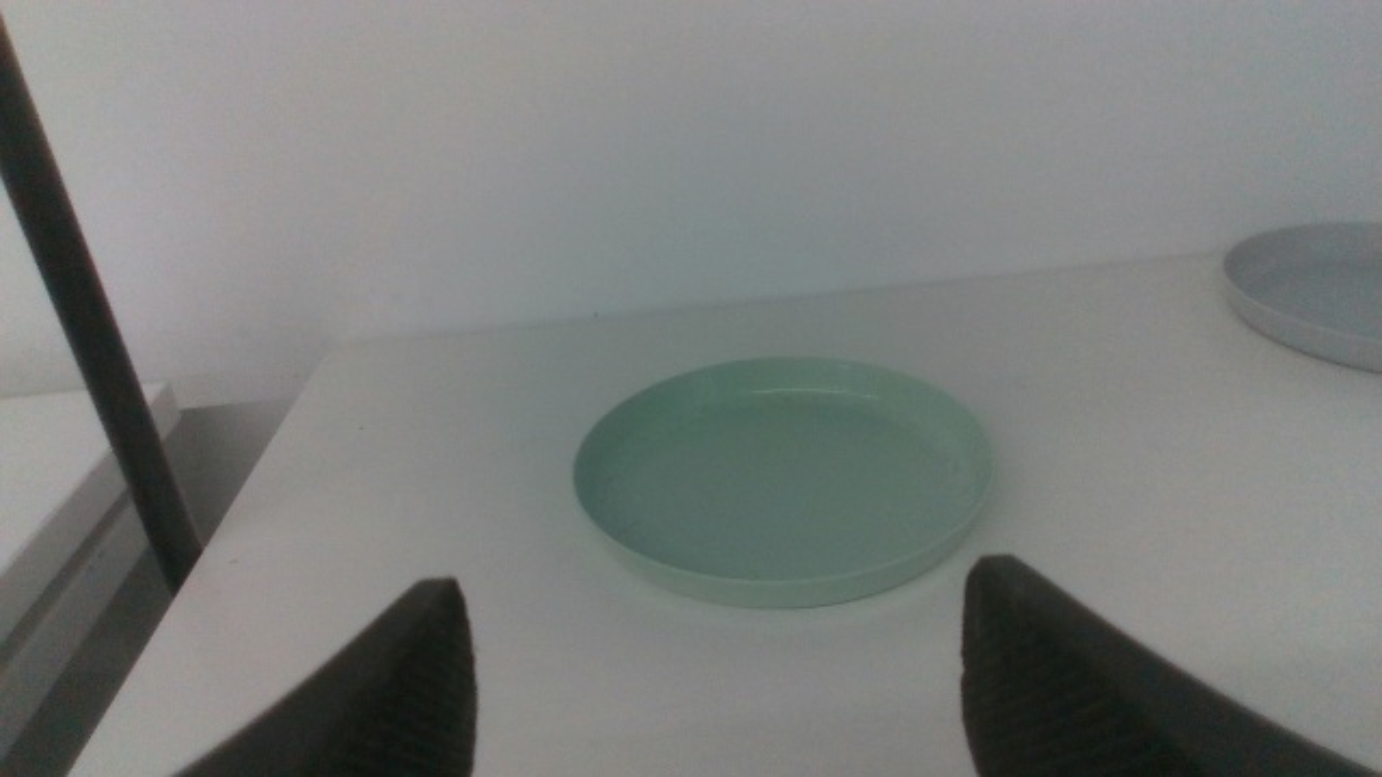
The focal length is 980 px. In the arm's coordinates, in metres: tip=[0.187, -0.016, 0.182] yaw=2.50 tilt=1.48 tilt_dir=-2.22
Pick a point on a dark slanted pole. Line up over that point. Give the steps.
Dark slanted pole: pixel (85, 365)
Spot straight below the gripper: below the image
Error right in the image ~ -0.256 m
Error up in the image ~ 0.278 m
Image right, in the arm's axes = (cos(yaw), sin(yaw)) = (cos(2.50), sin(2.50)) = (-0.801, 0.598)
Image up, in the arm's axes = (-sin(yaw), cos(yaw)) = (-0.598, -0.801)
Move = error right * image right + error up * image up = -0.256 * (-0.801, 0.598) + 0.278 * (-0.598, -0.801) = (0.039, -0.376) m
Target = tip + move = (0.187, -0.016) + (0.039, -0.376) = (0.226, -0.392) m
Length of the move = sqrt(0.039**2 + (-0.376)**2) = 0.378 m
Lined up already (within 0.02 m)? 0.378 >= 0.02, so no
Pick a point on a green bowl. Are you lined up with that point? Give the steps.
Green bowl: pixel (784, 473)
Spot straight below the gripper: below the image
Error right in the image ~ 0.036 m
Error up in the image ~ 0.306 m
Image right, in the arm's axes = (cos(yaw), sin(yaw)) = (cos(2.50), sin(2.50)) = (-0.801, 0.598)
Image up, in the arm's axes = (-sin(yaw), cos(yaw)) = (-0.598, -0.801)
Move = error right * image right + error up * image up = 0.036 * (-0.801, 0.598) + 0.306 * (-0.598, -0.801) = (-0.212, -0.224) m
Target = tip + move = (0.187, -0.016) + (-0.212, -0.224) = (-0.025, -0.240) m
Length of the move = sqrt((-0.212)**2 + (-0.224)**2) = 0.308 m
Lined up (within 0.02 m)? 0.308 >= 0.02, so no
